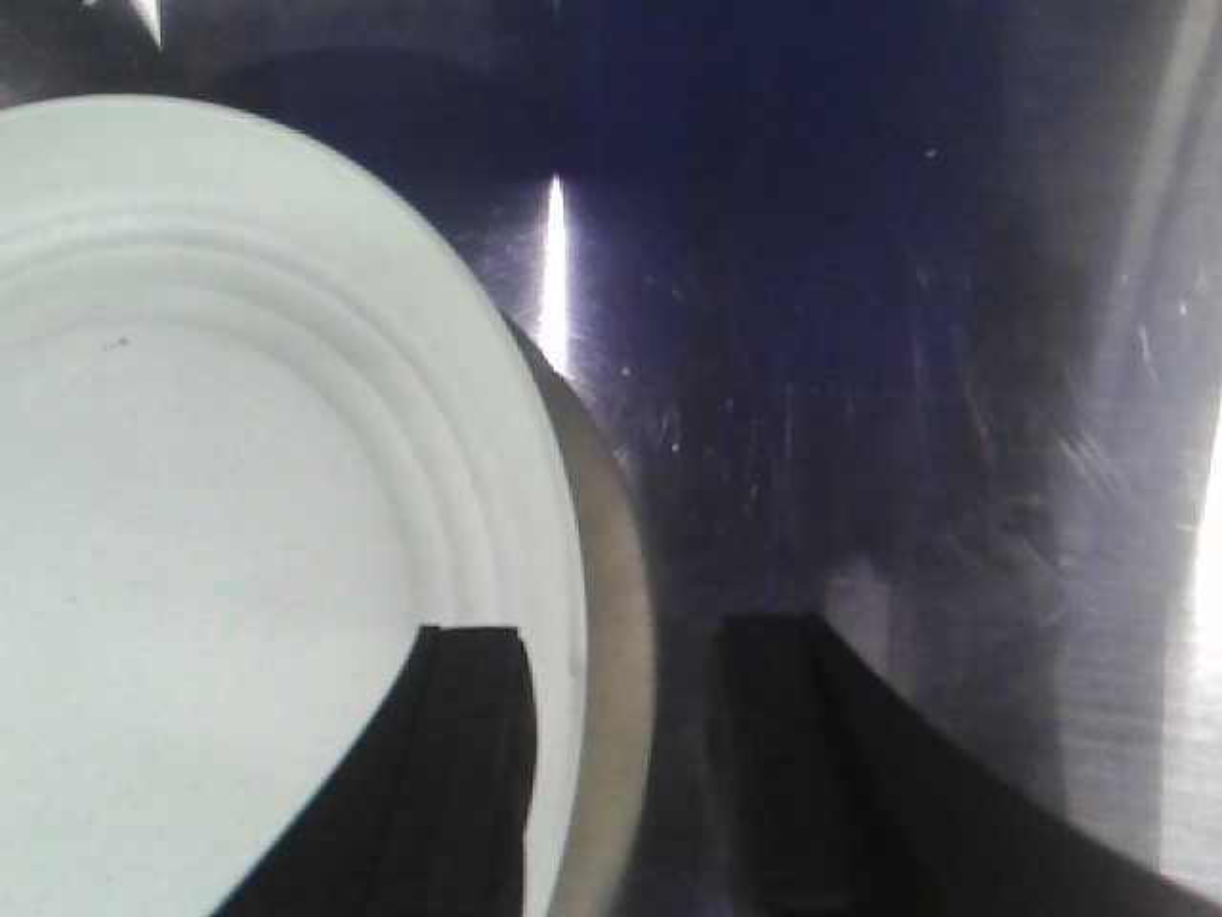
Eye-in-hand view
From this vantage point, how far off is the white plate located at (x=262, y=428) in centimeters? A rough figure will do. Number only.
19

